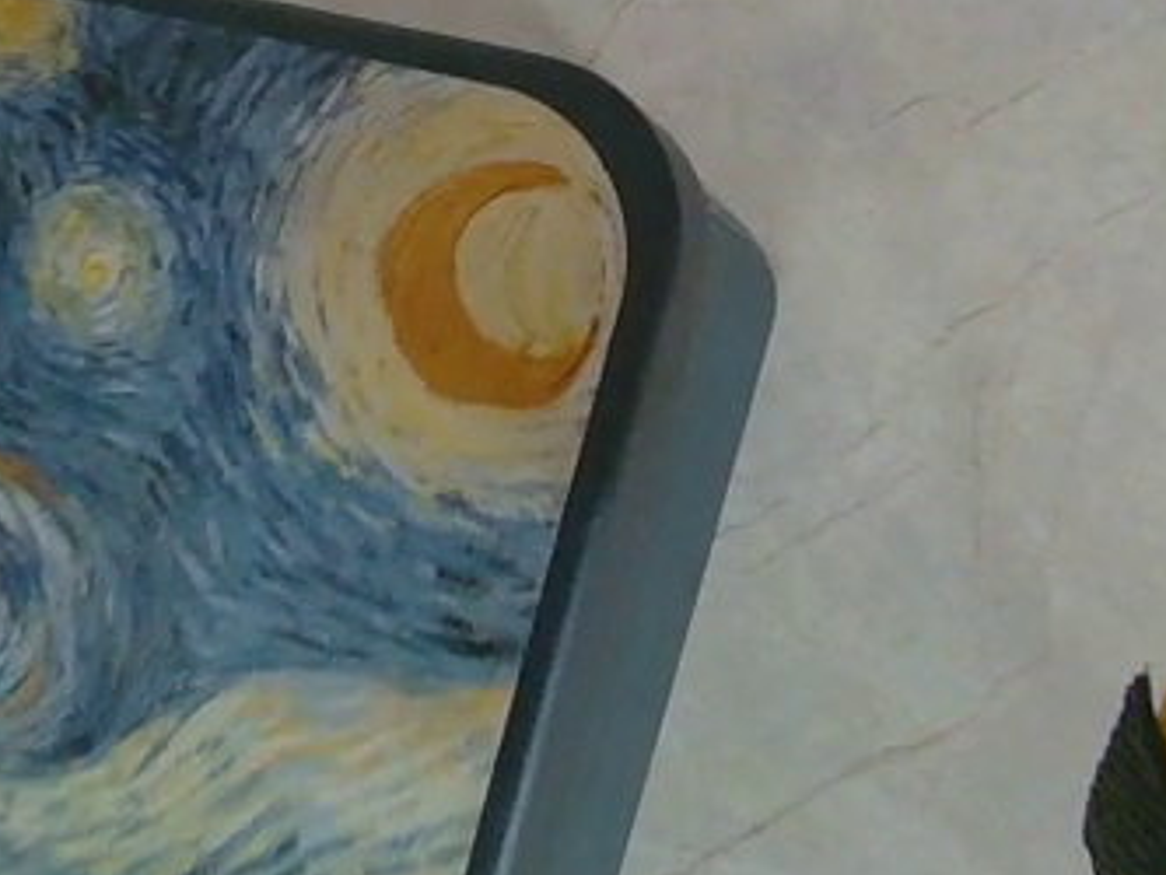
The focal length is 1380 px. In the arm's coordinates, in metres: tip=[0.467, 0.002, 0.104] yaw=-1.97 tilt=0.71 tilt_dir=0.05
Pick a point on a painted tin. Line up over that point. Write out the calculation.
Painted tin: pixel (29, 421)
Going straight down, the gripper lands at: (518, 730)
Offset right in the picture ~ -0.045 m
Offset up in the picture ~ 0.024 m
Picture right, in the arm's axes = (cos(yaw), sin(yaw)) = (cos(-1.97), sin(-1.97)) = (-0.389, -0.921)
Picture up, in the arm's axes = (-sin(yaw), cos(yaw)) = (0.921, -0.389)
Move = offset right * picture right + offset up * picture up = -0.045 * (-0.389, -0.921) + 0.024 * (0.921, -0.389) = (0.040, 0.032) m
New position = tip + move = (0.467, 0.002) + (0.040, 0.032) = (0.507, 0.034) m
Distance to move = sqrt(0.040**2 + 0.032**2) = 0.051 m
Lined up already (within 0.02 m)? 0.051 >= 0.02, so no
